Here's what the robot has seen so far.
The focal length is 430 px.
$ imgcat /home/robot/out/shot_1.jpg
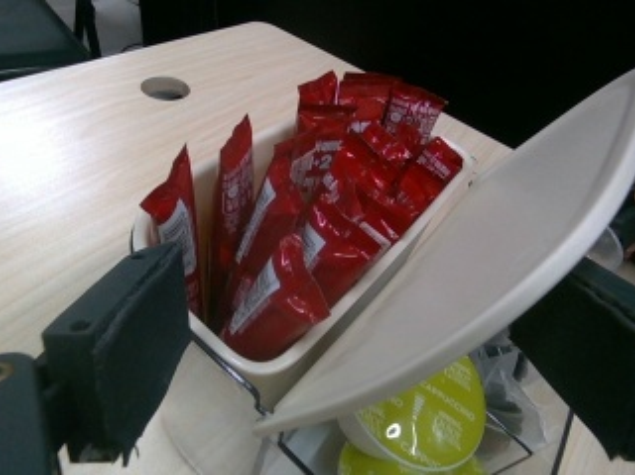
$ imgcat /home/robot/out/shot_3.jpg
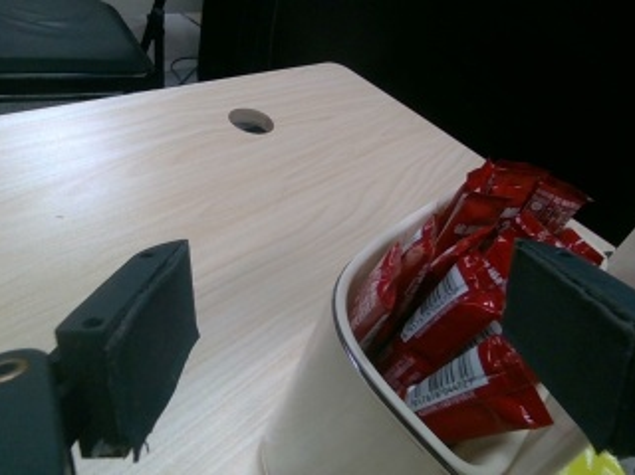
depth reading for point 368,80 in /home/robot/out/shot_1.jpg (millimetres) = 195
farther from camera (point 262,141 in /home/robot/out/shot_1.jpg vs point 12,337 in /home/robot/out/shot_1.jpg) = point 12,337 in /home/robot/out/shot_1.jpg
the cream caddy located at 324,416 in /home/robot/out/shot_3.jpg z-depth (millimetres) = 154
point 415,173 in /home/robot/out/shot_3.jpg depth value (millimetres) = 490
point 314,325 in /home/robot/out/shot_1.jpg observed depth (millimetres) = 125
